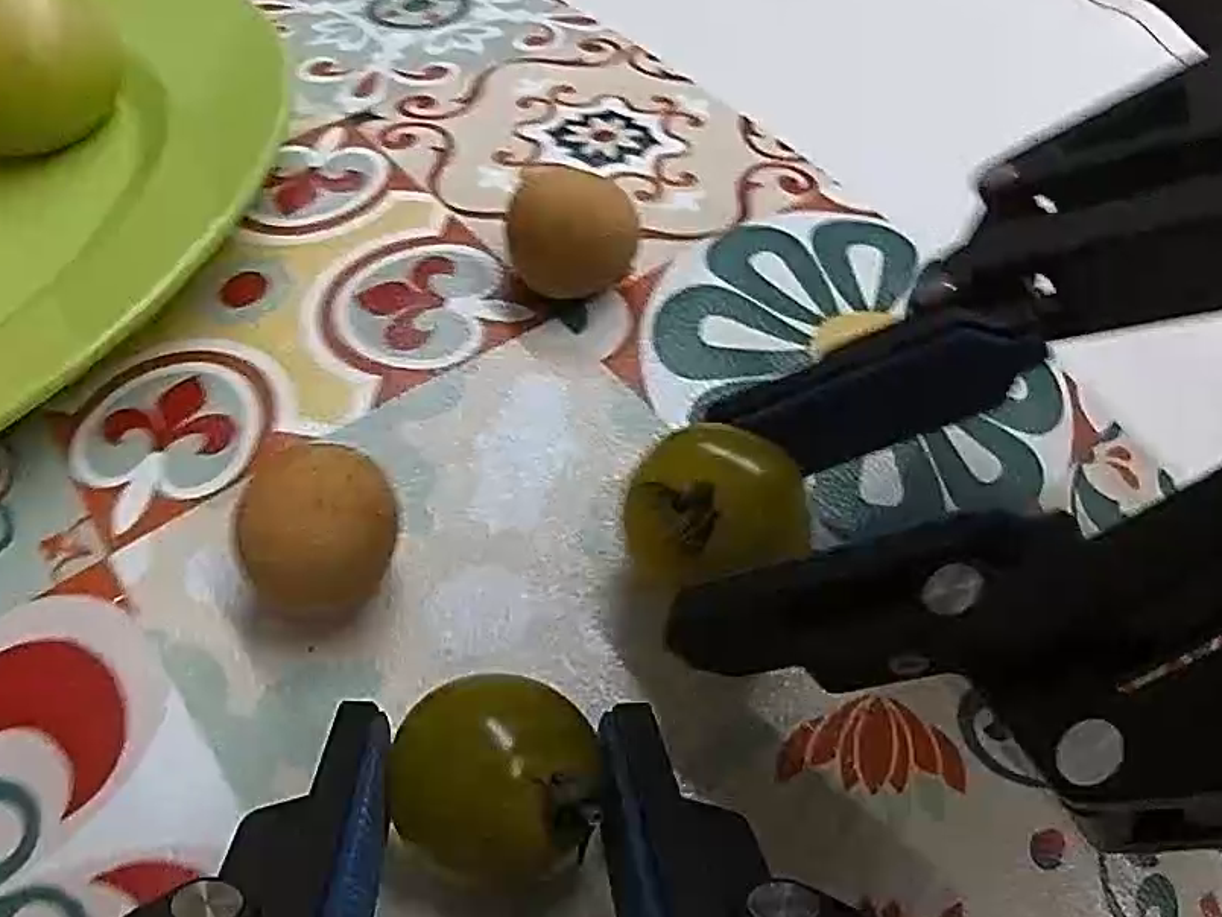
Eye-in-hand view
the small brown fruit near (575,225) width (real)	0.027 m
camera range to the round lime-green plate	0.194 m
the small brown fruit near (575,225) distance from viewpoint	0.176 m
